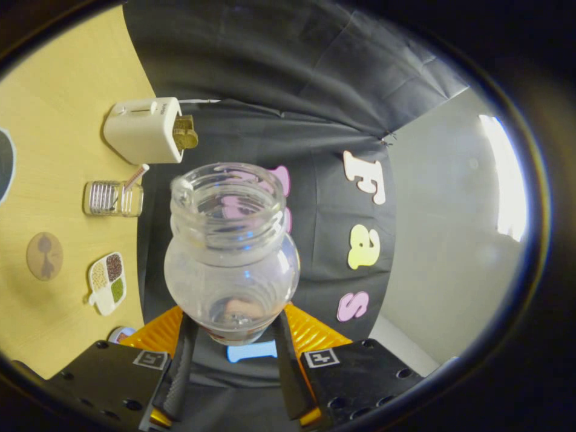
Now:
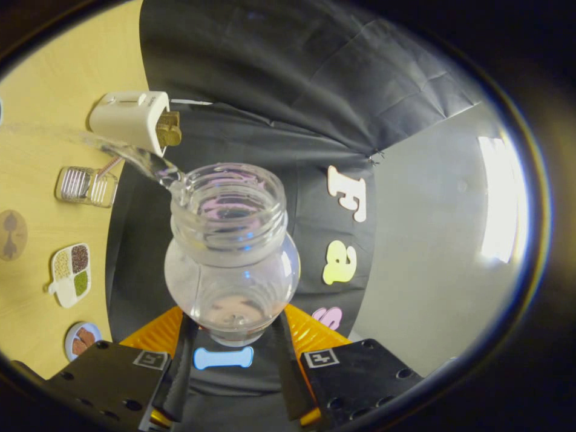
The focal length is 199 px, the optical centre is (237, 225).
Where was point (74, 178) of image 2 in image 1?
[101, 192]
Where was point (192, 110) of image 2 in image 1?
[200, 109]
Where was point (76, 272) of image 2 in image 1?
[112, 280]
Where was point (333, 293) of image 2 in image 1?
[359, 277]
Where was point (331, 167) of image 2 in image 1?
[346, 152]
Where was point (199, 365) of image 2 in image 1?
[233, 358]
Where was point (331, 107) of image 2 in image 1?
[338, 93]
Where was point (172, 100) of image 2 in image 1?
[180, 103]
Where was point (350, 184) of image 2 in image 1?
[366, 168]
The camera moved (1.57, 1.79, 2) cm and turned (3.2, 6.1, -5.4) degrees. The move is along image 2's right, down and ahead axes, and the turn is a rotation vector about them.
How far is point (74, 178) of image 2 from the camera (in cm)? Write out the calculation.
Same point in image 1: (101, 192)
Lens distortion: too large to triangulate
Depth by eye ~ 26.6 cm
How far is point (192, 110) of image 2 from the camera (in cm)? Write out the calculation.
Same point in image 1: (200, 109)
Lens distortion: too large to triangulate
Depth by eye ~ 84.7 cm
